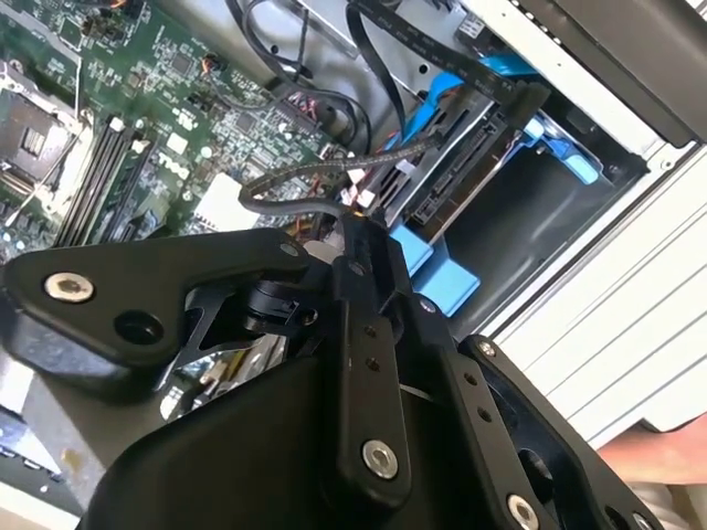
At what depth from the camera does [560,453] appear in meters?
0.089

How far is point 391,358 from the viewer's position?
0.290ft

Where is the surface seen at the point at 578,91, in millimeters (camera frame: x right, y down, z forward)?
(87, -66, 167)

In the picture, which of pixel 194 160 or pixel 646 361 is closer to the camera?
pixel 194 160

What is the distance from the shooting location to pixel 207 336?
0.103 meters

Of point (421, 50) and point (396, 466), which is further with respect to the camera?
point (421, 50)

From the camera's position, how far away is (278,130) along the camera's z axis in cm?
33.1

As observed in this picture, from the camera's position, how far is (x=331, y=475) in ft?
0.204

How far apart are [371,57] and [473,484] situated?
208mm

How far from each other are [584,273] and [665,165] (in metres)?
0.215

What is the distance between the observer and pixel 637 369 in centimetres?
40.5

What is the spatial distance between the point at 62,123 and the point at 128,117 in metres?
0.055

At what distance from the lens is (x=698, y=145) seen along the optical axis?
6.70 inches

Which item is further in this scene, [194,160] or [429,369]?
[194,160]

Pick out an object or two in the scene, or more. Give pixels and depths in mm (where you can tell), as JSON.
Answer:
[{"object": "disk", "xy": [463, 167], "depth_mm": 201}, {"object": "black wire", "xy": [301, 207]}]

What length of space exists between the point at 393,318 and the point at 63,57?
13.71 inches

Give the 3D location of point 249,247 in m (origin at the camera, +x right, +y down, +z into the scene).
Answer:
(-0.024, -0.004, 0.104)

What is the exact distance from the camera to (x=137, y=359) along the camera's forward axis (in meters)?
0.067
